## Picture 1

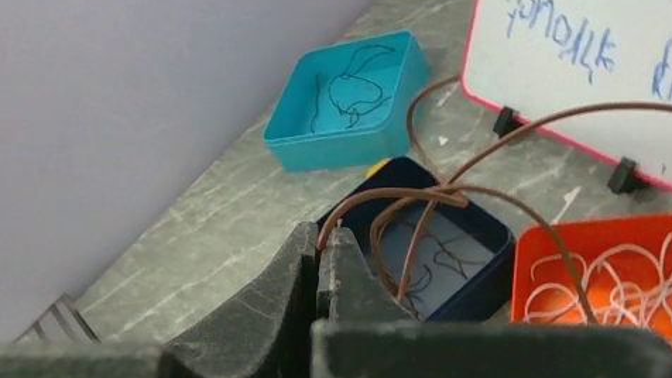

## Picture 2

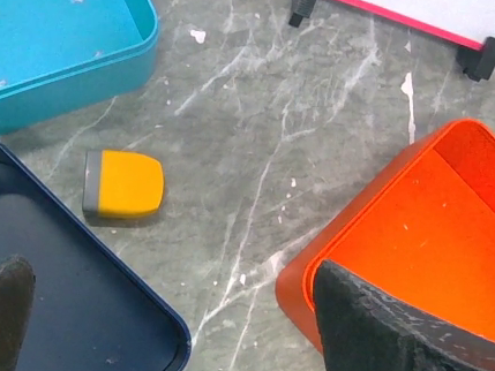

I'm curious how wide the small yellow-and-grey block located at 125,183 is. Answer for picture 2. roughly 0.052 metres
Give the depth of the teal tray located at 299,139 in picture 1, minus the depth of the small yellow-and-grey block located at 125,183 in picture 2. 0.432 metres
